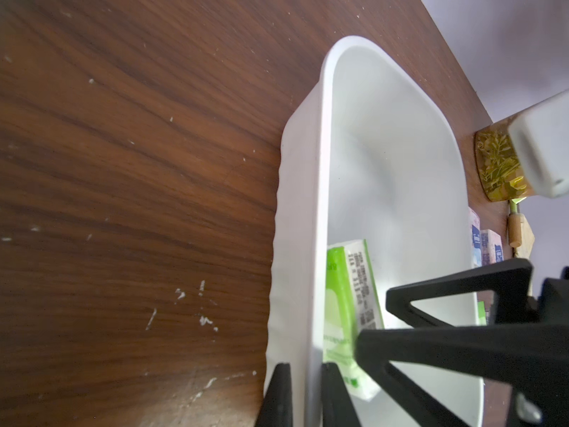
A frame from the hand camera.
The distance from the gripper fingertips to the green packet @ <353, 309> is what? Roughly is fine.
Estimated at 4 cm.

